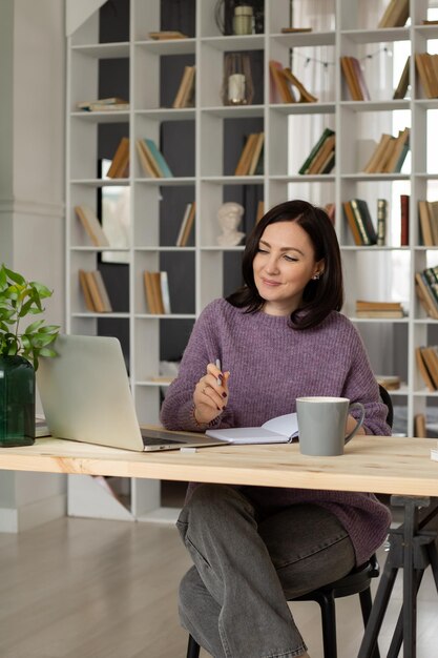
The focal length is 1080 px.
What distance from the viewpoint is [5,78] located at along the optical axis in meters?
4.67

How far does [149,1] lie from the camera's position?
16.4 feet

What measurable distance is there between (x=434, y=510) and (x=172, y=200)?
5336 millimetres

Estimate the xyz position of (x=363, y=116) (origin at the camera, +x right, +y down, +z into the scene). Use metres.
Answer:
(1.07, -1.57, 7.96)

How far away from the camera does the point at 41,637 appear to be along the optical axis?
10.8 ft

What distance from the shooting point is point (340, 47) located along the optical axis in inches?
183

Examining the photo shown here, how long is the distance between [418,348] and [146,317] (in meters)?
1.25

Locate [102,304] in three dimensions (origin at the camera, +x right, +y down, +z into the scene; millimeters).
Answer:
(-549, -116, 5082)

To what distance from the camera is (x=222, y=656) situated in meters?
2.01

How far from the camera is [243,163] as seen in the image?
4.89 m

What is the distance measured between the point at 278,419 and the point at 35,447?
496 mm

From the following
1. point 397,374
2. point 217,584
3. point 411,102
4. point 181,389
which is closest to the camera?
point 217,584

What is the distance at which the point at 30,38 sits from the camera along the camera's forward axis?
475 centimetres

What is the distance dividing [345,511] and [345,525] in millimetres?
32

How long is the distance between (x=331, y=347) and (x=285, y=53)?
9.18 feet

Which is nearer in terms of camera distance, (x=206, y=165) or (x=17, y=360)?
(x=17, y=360)

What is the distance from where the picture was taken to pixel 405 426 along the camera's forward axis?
6199 mm

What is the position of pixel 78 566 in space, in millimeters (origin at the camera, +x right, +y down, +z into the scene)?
(-537, 903, 4117)

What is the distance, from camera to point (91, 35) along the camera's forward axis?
511 centimetres

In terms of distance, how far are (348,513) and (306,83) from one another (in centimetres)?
584

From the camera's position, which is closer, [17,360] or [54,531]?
[17,360]

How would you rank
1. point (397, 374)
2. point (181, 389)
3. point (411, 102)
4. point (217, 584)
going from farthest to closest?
1. point (397, 374)
2. point (411, 102)
3. point (181, 389)
4. point (217, 584)

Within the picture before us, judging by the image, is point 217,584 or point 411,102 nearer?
point 217,584
